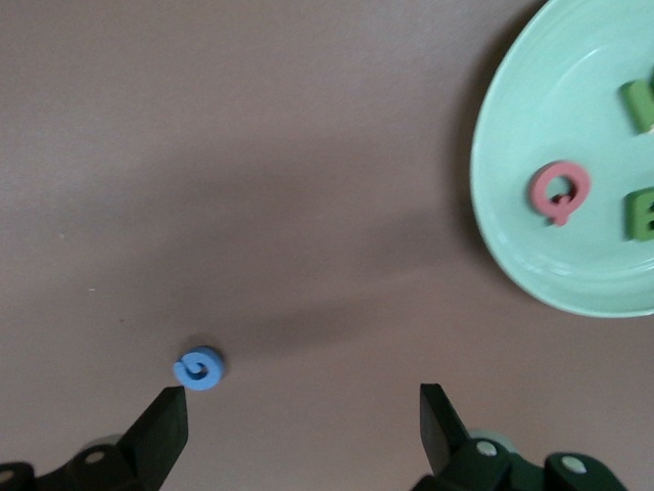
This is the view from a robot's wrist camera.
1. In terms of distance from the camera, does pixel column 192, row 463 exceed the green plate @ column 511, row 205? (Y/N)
Y
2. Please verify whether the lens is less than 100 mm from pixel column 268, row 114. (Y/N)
N
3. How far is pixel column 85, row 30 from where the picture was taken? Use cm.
approximately 21.3 cm
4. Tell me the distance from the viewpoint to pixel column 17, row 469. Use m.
approximately 0.098 m
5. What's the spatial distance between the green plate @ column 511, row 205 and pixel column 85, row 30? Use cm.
approximately 26.0 cm
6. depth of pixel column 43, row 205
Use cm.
approximately 24.6 cm
